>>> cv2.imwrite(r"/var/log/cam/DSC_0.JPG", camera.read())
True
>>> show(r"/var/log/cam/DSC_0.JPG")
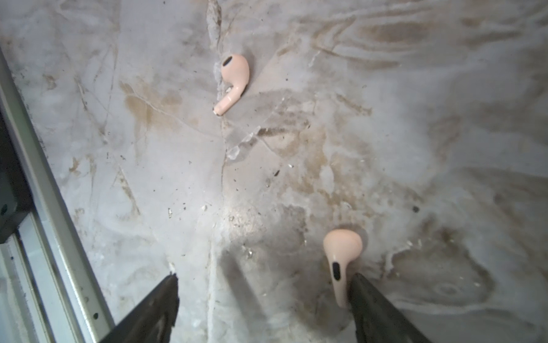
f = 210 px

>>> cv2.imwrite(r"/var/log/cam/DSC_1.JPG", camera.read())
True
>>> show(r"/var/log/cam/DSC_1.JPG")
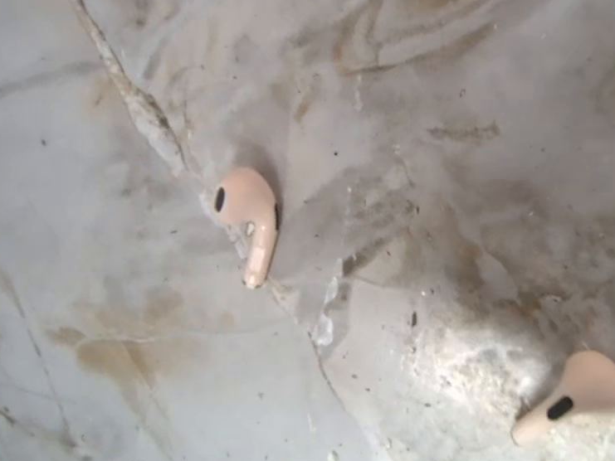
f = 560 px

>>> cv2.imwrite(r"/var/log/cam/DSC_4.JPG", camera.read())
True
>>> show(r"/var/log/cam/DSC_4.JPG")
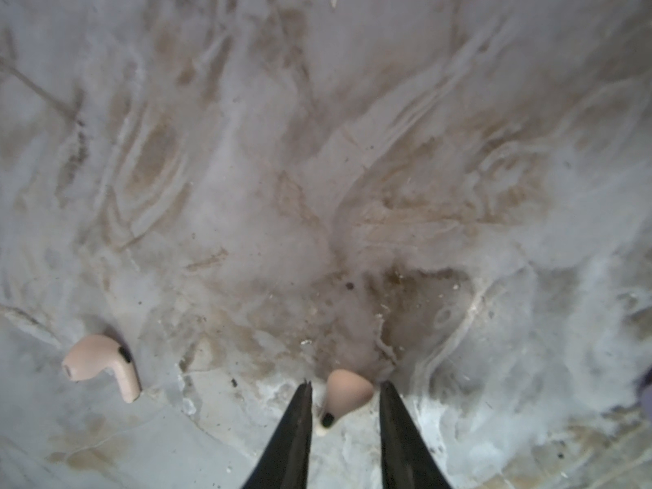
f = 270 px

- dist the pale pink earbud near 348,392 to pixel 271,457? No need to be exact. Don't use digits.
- Four centimetres.
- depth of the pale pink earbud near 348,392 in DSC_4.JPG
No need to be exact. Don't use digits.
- Ten centimetres.
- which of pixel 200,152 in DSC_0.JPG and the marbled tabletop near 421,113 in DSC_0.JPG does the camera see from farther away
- Pixel 200,152 in DSC_0.JPG.
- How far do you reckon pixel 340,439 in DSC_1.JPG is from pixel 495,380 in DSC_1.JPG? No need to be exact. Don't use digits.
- Five centimetres.
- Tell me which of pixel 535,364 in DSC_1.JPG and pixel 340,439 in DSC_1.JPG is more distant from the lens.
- Pixel 340,439 in DSC_1.JPG.
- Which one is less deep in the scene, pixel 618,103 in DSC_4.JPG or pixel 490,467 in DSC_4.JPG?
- Pixel 618,103 in DSC_4.JPG.
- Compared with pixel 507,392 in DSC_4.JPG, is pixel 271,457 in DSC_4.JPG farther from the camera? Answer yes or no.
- No.
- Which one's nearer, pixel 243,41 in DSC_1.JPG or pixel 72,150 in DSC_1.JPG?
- Pixel 243,41 in DSC_1.JPG.
